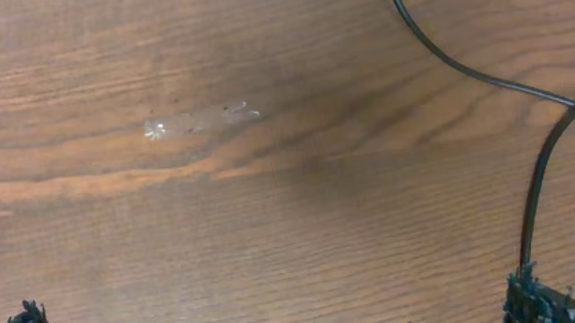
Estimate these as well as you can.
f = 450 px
Tell me the distance from the camera to pixel (534, 307). (Unit: mm)
85 mm
Guess how far pixel (535, 31) is from the lens. (Unit: mm)
349 mm
How much farther than pixel (235, 291) is pixel (106, 36) from the camera? (Unit: mm)
56 mm
Quick one: depth of pixel (95, 151)? (Unit: mm)
311 mm
distance camera pixel (97, 126)
(Unit: mm)
317 mm
Depth estimate for pixel (333, 273), please. (Unit: mm)
289 mm
